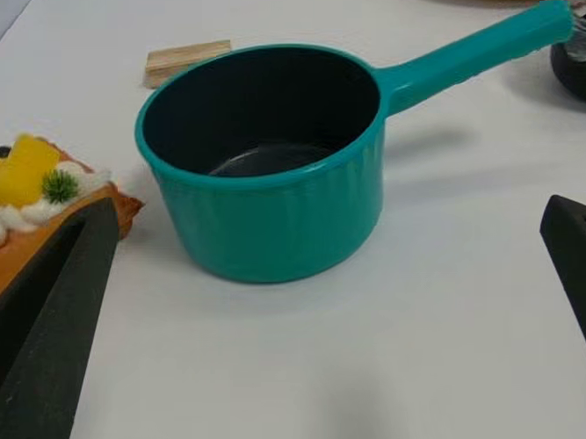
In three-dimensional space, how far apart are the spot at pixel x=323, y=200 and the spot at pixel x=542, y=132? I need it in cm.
16.0 centimeters

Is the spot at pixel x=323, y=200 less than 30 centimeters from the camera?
Yep

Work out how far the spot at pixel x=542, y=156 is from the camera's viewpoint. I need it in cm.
29.9 centimeters

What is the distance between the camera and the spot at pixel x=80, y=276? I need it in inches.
3.9 inches

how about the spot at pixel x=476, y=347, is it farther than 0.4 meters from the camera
Nope

